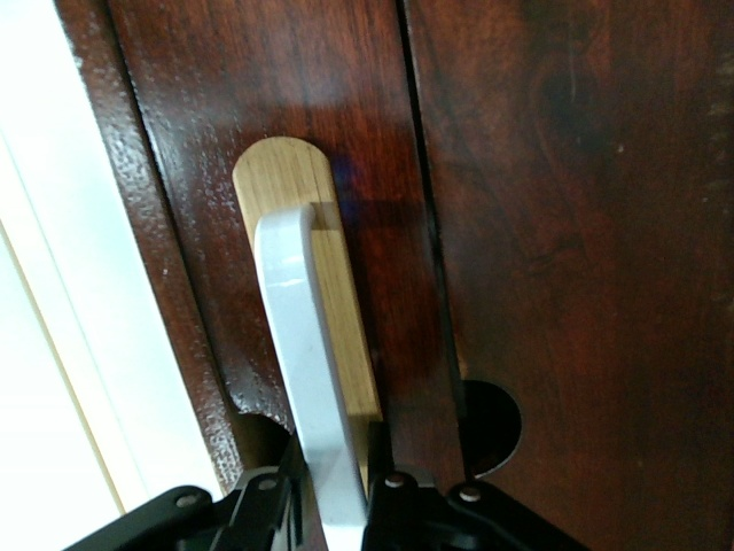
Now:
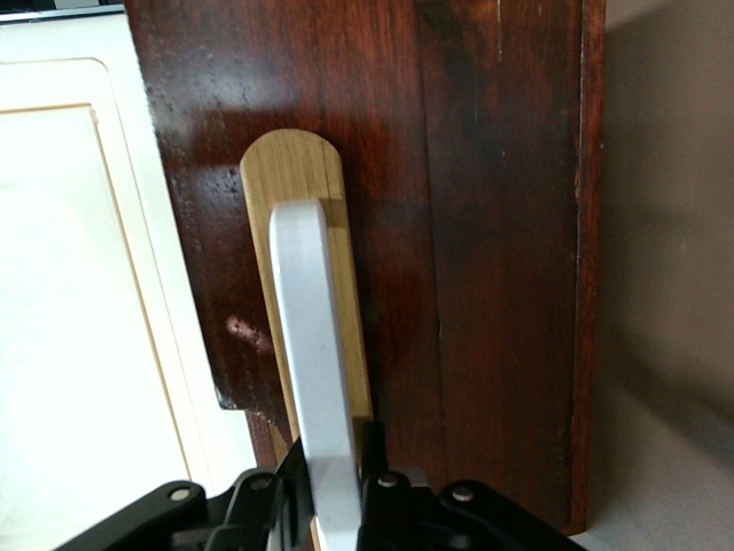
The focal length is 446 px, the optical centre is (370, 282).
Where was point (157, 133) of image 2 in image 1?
moved
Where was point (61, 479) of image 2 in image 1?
out of view
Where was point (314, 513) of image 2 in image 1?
moved
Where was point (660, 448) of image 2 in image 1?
out of view
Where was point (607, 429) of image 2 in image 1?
out of view
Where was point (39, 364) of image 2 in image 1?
out of view
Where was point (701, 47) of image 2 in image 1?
out of view
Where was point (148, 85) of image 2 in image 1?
moved
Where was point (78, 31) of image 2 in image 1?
out of view
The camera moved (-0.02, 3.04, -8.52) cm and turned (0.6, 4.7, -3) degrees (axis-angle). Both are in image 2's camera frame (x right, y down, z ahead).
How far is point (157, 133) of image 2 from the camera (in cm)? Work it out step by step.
Match in image 1: it moved, so can't triangulate
Estimated depth ~ 13.9 cm
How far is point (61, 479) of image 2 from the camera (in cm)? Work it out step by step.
Match in image 1: out of view, so can't triangulate
Estimated depth ~ 26.4 cm
